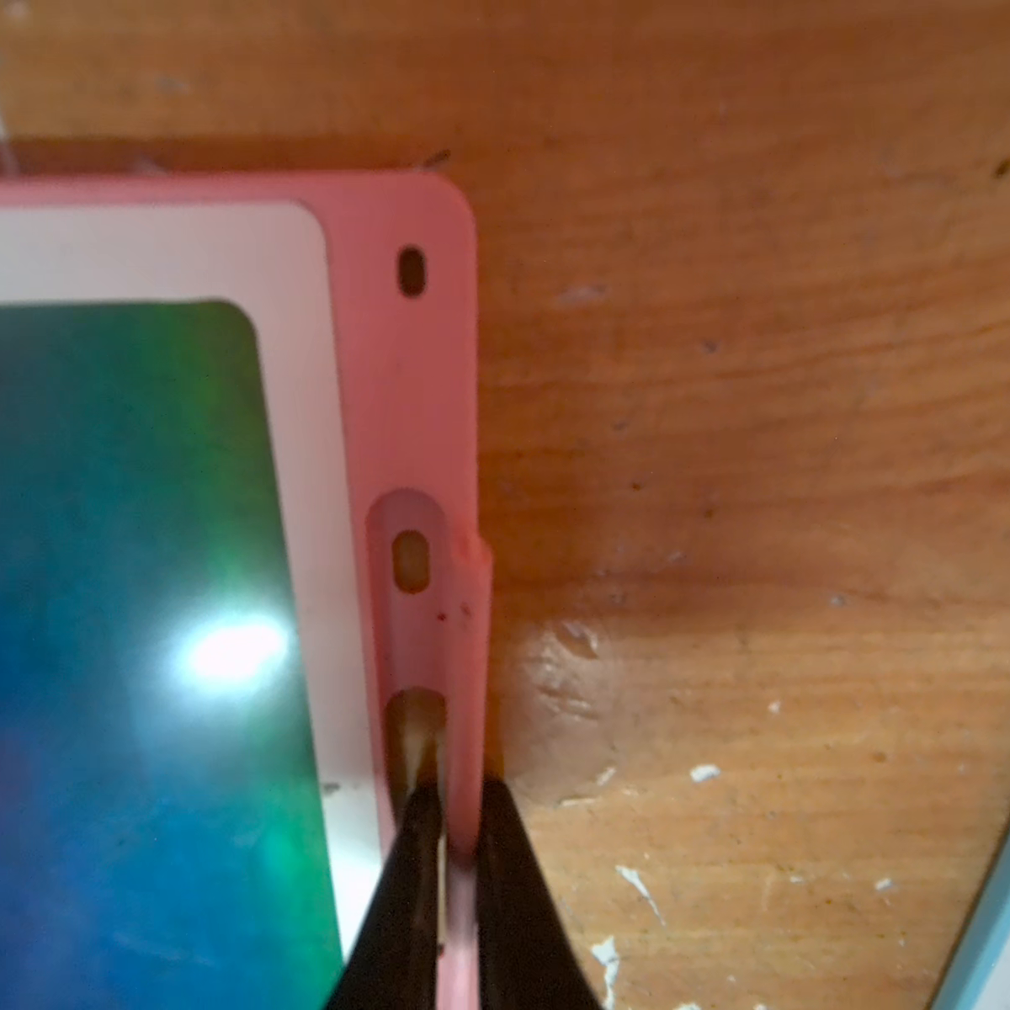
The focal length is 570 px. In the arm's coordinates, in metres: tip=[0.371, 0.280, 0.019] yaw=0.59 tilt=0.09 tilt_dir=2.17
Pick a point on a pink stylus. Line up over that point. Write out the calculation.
Pink stylus: pixel (468, 692)
Going straight down, the gripper lands at: (466, 818)
Gap right in the picture: about 0.000 m
Gap up in the picture: about 0.027 m
Picture right, in the arm's axes = (cos(yaw), sin(yaw)) = (cos(0.59), sin(0.59)) = (0.831, 0.556)
Picture up, in the arm's axes = (-sin(yaw), cos(yaw)) = (-0.556, 0.831)
Move = gap right * picture right + gap up * picture up = 0.000 * (0.831, 0.556) + 0.027 * (-0.556, 0.831) = (-0.015, 0.022) m
New position = tip + move = (0.371, 0.280) + (-0.015, 0.022) = (0.356, 0.302) m
Distance to move = sqrt((-0.015)^2 + 0.022^2) = 0.027 m
Already lined up (within 0.02 m)? 0.027 >= 0.02, so no
